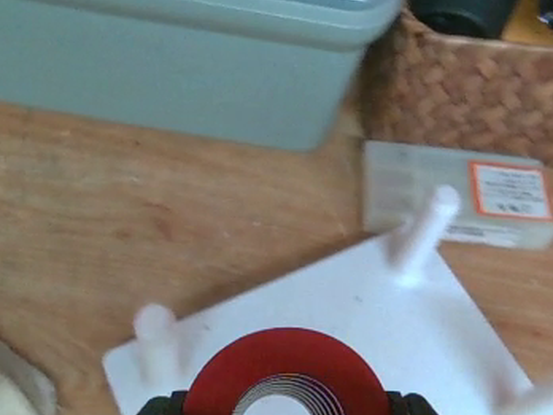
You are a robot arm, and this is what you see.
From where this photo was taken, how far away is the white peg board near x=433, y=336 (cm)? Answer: 27.2
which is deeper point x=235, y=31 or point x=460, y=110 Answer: point x=460, y=110
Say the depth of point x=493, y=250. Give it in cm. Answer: 31.8
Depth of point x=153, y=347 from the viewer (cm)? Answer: 20.6
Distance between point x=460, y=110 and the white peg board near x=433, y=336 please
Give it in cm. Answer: 11.4
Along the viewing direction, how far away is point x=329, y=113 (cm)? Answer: 30.0
